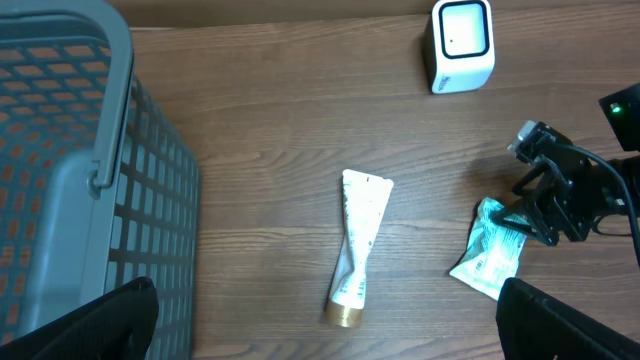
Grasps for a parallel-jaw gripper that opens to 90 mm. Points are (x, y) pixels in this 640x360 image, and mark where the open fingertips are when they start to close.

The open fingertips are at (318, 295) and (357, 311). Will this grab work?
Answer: No

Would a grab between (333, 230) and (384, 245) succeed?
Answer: Yes

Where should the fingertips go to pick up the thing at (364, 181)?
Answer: [[338, 241], [377, 251]]

